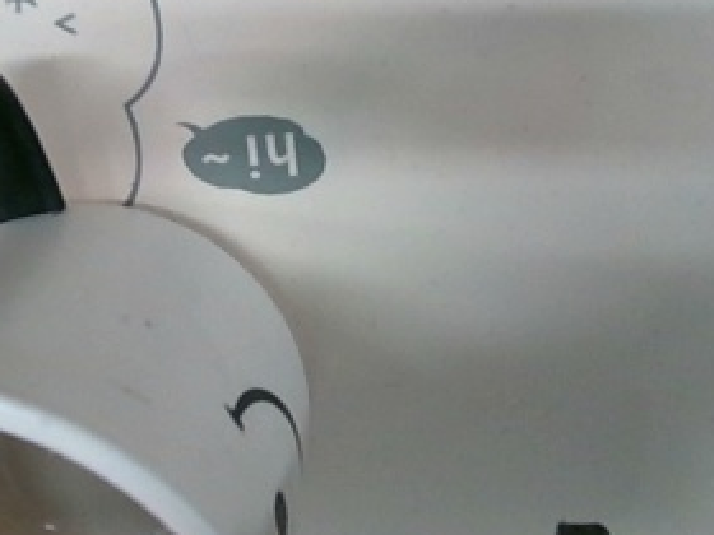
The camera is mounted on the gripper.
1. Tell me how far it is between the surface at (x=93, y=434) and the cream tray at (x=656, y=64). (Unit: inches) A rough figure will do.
Close to 5 in.
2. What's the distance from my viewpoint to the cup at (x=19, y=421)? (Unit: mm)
Estimated at 121 mm.
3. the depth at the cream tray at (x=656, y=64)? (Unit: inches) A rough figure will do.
Close to 7 in.
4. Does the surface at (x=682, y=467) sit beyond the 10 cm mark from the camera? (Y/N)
Y
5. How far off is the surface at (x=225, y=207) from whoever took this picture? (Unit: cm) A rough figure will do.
It's 20 cm away.
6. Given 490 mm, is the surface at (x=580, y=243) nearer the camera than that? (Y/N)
Y
